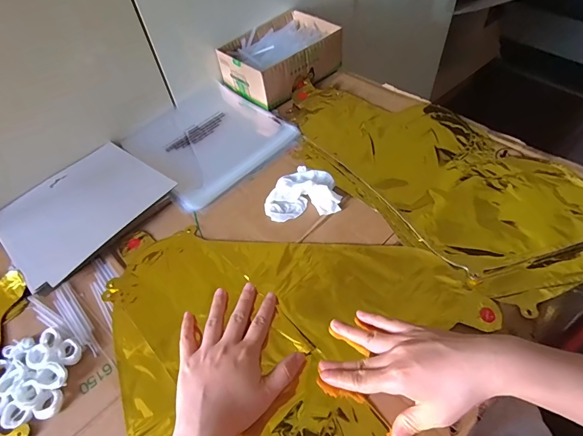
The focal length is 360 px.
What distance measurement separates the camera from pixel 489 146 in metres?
0.520

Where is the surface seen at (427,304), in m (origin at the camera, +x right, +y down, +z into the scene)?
(0.145, 0.093, 0.385)

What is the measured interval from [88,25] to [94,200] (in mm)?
447

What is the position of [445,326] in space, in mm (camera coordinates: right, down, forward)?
(159, 112, 371)

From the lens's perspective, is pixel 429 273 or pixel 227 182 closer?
pixel 429 273

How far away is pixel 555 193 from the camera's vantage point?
18.02 inches

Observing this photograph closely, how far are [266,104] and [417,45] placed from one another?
103.3 centimetres

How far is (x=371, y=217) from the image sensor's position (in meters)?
0.455

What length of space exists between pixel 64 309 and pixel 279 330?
0.252m

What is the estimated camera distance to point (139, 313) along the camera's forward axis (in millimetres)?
395

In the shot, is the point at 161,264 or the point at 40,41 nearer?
the point at 161,264

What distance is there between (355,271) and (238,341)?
151 mm

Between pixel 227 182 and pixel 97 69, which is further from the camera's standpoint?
pixel 97 69

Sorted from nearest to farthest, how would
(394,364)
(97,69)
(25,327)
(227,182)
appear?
(394,364)
(25,327)
(227,182)
(97,69)

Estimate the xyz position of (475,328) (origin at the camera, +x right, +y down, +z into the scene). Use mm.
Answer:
(187, 113, 366)

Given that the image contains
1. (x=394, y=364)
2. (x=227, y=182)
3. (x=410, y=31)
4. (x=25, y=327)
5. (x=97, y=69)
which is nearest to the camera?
(x=394, y=364)

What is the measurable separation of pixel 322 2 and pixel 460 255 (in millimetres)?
633

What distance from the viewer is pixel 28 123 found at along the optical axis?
82.7 cm

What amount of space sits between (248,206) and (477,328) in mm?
301

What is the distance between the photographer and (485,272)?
399 mm

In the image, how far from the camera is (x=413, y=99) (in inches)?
23.19

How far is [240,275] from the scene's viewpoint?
41.8cm

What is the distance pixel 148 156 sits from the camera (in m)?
0.651
